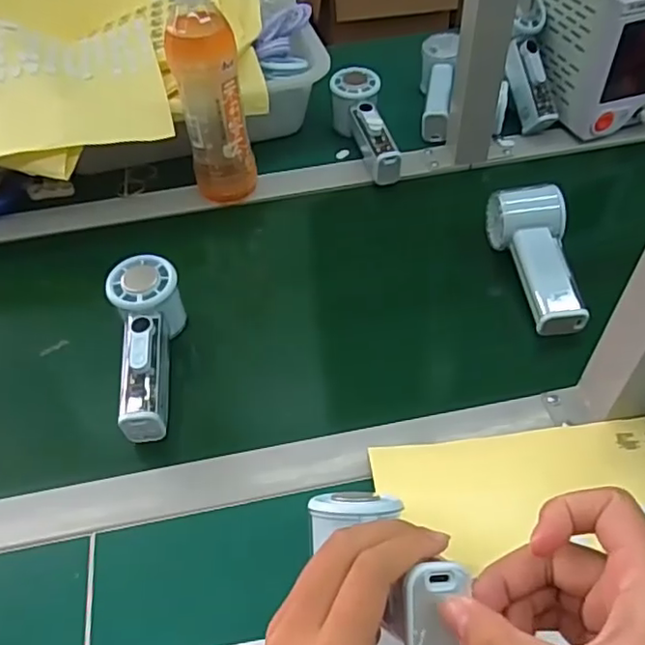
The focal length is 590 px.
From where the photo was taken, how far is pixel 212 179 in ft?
2.03

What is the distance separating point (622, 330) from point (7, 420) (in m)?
0.60

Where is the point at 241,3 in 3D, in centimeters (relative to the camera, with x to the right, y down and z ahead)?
(-9.7, -38.1, 72.0)

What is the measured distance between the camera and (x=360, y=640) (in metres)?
0.22

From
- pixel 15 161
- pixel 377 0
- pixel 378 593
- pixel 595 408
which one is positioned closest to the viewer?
pixel 378 593

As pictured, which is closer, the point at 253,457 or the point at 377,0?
the point at 253,457

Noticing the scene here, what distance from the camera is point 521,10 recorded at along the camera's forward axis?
0.69 m

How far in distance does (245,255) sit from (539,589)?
1.791 feet

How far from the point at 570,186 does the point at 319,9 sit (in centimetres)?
183.8

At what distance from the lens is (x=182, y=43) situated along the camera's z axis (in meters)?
0.52

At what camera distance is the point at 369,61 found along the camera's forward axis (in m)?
0.78

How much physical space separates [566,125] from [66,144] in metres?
0.54

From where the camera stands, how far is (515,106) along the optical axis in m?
0.69

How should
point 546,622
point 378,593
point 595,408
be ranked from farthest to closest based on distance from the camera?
point 595,408, point 546,622, point 378,593

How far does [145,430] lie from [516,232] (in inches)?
14.46

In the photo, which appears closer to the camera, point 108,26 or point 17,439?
point 17,439

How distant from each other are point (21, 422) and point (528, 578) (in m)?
0.59

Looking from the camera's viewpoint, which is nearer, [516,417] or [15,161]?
[516,417]

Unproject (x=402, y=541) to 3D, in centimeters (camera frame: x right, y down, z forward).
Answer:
(3.3, 9.1, 24.5)

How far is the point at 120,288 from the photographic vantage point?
495mm

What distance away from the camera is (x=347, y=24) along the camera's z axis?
223.2 cm

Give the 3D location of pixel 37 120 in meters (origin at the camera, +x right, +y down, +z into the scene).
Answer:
(-0.276, -0.195, 0.577)

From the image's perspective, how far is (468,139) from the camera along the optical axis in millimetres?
640
